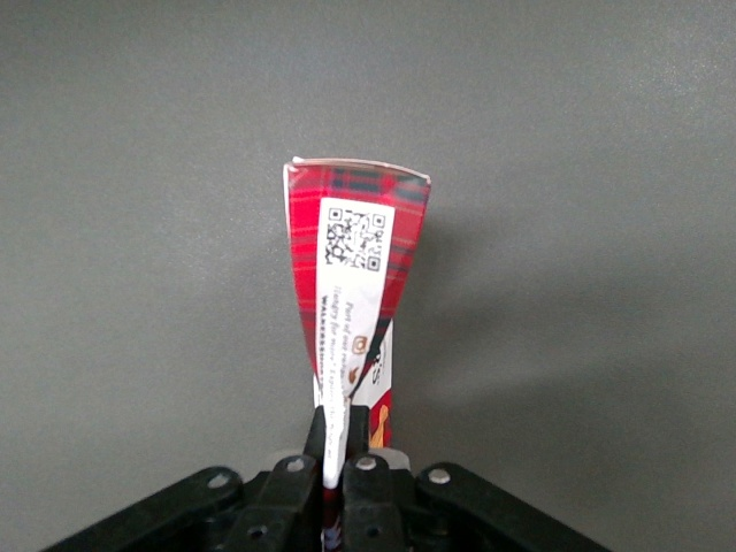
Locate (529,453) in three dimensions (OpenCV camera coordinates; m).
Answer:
(0.079, 0.086, 0.222)

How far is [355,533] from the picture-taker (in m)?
0.08

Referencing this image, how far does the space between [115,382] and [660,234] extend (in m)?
0.28

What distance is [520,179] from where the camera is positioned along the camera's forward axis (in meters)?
0.21

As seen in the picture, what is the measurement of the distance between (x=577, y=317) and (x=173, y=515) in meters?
0.19

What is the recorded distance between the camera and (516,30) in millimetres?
212

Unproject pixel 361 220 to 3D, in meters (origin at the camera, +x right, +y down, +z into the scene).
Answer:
(-0.003, -0.016, 0.117)

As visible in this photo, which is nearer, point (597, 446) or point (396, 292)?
point (396, 292)

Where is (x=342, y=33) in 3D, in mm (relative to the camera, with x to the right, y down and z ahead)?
(-14, -122, 217)

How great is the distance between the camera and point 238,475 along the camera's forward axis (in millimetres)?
112

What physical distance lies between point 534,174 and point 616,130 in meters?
0.04

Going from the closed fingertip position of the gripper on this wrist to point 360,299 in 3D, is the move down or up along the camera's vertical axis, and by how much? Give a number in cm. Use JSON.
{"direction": "up", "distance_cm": 4.8}

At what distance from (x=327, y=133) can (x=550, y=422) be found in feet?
0.59

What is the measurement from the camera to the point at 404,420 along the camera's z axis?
22.4 cm

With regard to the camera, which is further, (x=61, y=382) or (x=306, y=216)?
(x=61, y=382)

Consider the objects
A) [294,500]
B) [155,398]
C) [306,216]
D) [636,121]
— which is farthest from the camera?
[155,398]

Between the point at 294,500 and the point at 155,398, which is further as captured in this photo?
the point at 155,398

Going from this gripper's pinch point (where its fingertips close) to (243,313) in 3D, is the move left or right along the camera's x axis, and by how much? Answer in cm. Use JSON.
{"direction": "left", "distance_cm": 5.3}

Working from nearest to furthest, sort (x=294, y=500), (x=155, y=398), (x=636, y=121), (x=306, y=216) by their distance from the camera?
(x=294, y=500)
(x=306, y=216)
(x=636, y=121)
(x=155, y=398)

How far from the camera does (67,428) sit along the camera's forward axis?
0.780 ft

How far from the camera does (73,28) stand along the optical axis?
0.23 meters

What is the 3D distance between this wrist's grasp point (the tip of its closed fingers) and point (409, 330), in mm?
73

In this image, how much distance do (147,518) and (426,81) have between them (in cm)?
20.5

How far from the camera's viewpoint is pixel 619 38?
0.21 meters

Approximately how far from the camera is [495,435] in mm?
223

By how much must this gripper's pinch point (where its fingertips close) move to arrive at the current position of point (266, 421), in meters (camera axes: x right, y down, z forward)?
(-0.042, 0.020, 0.067)
